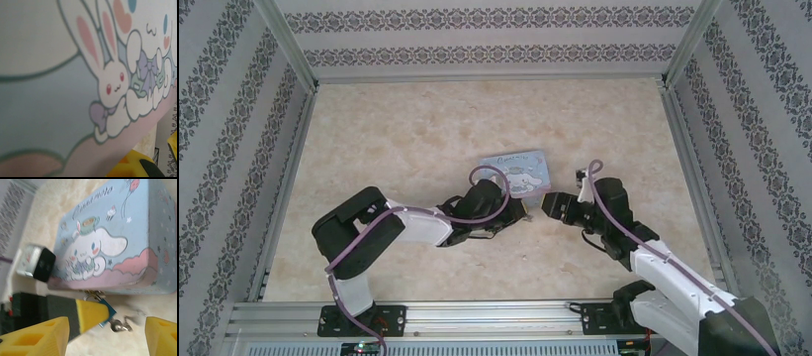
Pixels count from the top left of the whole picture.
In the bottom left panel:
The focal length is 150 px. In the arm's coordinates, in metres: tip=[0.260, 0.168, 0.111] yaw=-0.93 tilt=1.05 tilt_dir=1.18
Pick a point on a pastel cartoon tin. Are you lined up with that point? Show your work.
Pastel cartoon tin: at (135, 234)
Where the gripper would land if lowered vertically: (166, 325)
Gap right in the image ≈ 0.018 m (as if seen from straight overhead; perspective puts the point's pixel left of the landing spot)
Gap up in the image ≈ 0.070 m
Image right, in the arm's axes = (cos(yaw), sin(yaw)) = (cos(-0.93), sin(-0.93)) = (0.598, -0.802)
Image up, in the arm's axes = (-sin(yaw), cos(yaw)) = (0.802, 0.598)
Move = gap right × image right + gap up × image up = 0.018 × (0.598, -0.802) + 0.070 × (0.802, 0.598) = (0.067, 0.027) m
Goal = tip + move = (0.260, 0.168) + (0.067, 0.027) = (0.327, 0.195) m
Distance to move = √(0.067² + 0.027²) = 0.072 m
Lined up (within 0.02 m)? 0.072 ≥ 0.02, so no
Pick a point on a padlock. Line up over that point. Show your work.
Padlock: at (110, 308)
Where the gripper would land if lowered vertically: (166, 325)
Gap right in the image ≈ -0.048 m
Gap up in the image ≈ 0.019 m
Image right, in the arm's axes = (cos(yaw), sin(yaw)) = (cos(-0.93), sin(-0.93)) = (0.598, -0.802)
Image up, in the arm's axes = (-sin(yaw), cos(yaw)) = (0.802, 0.598)
Move = gap right × image right + gap up × image up = -0.048 × (0.598, -0.802) + 0.019 × (0.802, 0.598) = (-0.013, 0.050) m
Goal = tip + move = (0.260, 0.168) + (-0.013, 0.050) = (0.247, 0.218) m
Distance to move = √((-0.013)² + 0.050²) = 0.052 m
Lined up already (within 0.02 m)? 0.052 ≥ 0.02, so no
